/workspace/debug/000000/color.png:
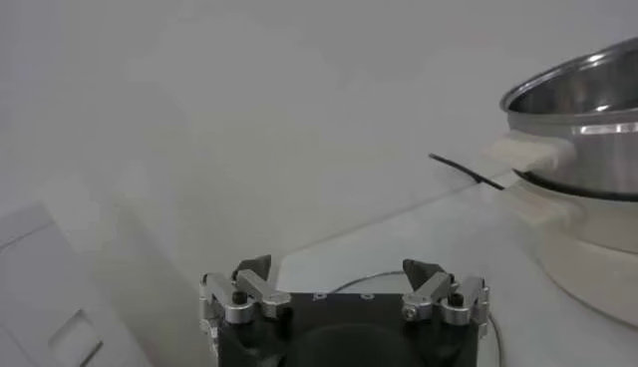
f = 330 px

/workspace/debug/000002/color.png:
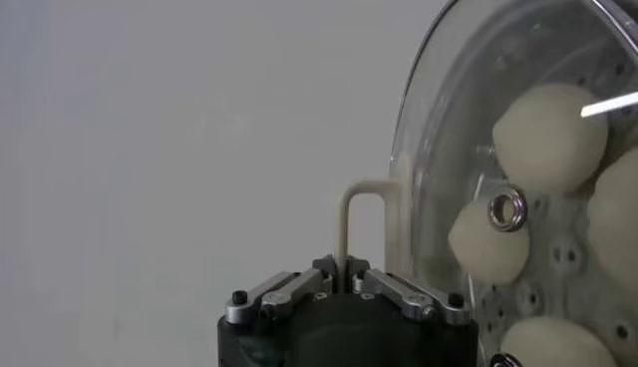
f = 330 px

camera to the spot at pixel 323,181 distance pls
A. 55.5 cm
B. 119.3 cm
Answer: A
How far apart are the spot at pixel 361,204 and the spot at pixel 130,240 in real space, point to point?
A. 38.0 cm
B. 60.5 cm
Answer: A
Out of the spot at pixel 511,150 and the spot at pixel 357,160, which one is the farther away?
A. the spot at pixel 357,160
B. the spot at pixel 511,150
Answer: A
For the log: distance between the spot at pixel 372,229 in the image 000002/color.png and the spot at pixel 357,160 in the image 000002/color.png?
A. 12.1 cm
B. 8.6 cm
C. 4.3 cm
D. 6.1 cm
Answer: A
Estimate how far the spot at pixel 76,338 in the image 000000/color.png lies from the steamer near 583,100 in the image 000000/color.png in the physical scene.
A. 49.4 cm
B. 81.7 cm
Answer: B
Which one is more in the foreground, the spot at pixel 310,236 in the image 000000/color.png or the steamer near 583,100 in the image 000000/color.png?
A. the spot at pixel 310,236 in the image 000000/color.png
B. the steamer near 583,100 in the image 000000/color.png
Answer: B
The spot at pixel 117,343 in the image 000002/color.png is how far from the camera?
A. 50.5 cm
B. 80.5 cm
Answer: A
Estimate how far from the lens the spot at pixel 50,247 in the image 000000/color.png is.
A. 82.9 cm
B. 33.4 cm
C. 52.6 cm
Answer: C
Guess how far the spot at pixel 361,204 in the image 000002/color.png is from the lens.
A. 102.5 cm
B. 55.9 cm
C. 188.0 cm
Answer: B
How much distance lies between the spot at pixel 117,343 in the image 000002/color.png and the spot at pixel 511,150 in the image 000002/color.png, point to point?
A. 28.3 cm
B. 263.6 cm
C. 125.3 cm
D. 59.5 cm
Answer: D
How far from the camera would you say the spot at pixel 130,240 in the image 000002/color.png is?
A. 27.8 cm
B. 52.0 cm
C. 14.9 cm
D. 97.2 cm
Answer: B
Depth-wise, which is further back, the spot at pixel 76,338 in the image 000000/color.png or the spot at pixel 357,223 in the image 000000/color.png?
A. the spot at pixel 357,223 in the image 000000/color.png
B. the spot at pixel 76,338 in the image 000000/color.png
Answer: A
